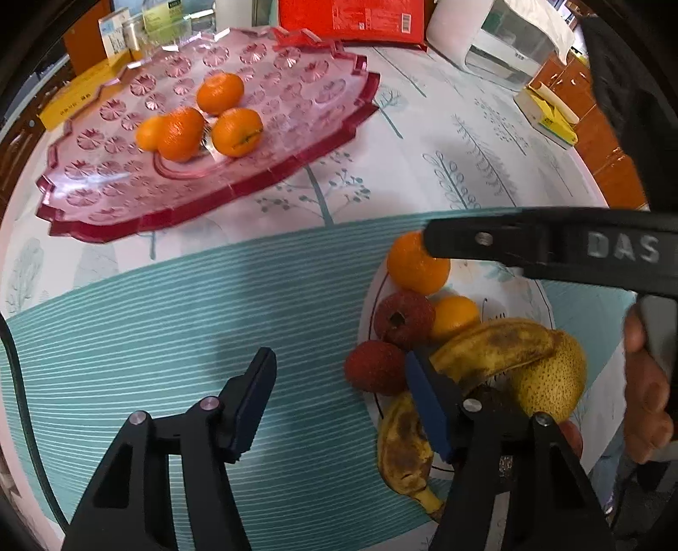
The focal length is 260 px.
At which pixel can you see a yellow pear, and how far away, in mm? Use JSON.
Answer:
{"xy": [551, 377], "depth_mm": 110}

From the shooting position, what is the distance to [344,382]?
14.8 cm

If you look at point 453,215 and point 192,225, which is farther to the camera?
point 453,215

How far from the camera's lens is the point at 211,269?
15.3 centimetres

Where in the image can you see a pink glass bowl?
(126, 203)

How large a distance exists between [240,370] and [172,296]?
0.065 meters

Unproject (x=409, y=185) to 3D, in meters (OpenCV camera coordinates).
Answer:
(0.061, -0.085, 0.201)

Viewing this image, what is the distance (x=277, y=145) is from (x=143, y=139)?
0.400 feet

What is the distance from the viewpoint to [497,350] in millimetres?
116

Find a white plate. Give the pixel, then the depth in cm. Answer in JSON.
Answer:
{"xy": [529, 296], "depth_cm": 19.2}

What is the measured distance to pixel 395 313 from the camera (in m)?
0.140

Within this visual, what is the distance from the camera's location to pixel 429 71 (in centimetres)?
30.0

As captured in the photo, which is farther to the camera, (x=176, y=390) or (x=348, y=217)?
(x=348, y=217)

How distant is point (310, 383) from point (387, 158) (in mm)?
190

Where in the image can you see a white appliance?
[500, 43]

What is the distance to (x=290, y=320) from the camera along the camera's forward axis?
153 millimetres

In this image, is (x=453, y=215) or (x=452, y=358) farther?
(x=453, y=215)

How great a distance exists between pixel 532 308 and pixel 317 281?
0.193m

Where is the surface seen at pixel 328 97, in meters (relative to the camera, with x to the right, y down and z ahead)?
(-0.007, -0.145, 0.161)

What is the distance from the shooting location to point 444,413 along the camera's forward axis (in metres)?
0.073

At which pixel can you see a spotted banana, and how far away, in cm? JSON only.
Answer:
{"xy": [491, 347], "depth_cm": 11.7}

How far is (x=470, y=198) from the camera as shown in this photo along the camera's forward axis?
0.212m

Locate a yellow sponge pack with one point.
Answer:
(546,114)
